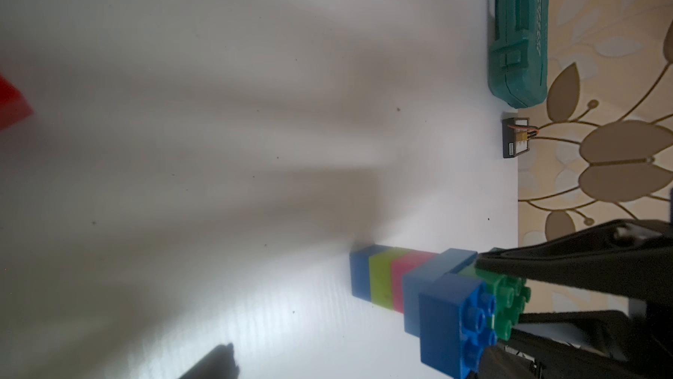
Loading items starting from the right side of the image, is the green brick at [505, 300] loaded after or before the toy blocks at [393, 280]?
before
Taking horizontal pixel position as a number rising toward the right, does the toy blocks at [393, 280] score higher than the green brick at [505, 300]?
no
